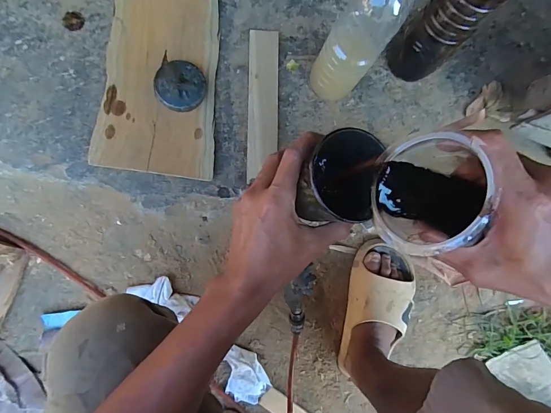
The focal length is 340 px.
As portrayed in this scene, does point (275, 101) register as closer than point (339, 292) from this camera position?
Yes

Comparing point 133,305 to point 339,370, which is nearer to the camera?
point 133,305

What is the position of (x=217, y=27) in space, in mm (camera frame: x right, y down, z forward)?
(-98, -300, 565)

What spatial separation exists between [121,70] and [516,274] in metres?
0.574

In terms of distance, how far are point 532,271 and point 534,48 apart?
2.107 ft

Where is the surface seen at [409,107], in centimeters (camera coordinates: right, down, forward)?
(24.2, -17.9, 60.9)

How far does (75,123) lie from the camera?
535 mm

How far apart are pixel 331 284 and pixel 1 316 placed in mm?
569

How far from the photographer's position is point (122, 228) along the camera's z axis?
23.28 inches

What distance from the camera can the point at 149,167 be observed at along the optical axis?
0.528 meters

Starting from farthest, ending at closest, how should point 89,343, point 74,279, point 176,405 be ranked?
point 74,279
point 89,343
point 176,405

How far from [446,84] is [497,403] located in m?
0.551

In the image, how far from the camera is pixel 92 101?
0.541m

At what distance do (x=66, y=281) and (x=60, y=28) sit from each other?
422 mm

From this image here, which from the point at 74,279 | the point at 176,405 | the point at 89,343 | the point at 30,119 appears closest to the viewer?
the point at 176,405

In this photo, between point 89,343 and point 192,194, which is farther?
point 192,194

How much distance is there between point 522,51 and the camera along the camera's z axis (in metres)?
0.653

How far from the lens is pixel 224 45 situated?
1.873 ft

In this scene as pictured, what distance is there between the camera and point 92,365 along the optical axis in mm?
313

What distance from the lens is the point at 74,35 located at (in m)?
0.537

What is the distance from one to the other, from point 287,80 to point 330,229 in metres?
0.348

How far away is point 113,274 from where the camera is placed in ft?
1.971

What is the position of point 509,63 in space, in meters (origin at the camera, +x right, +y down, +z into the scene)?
(0.453, -0.277, 0.652)
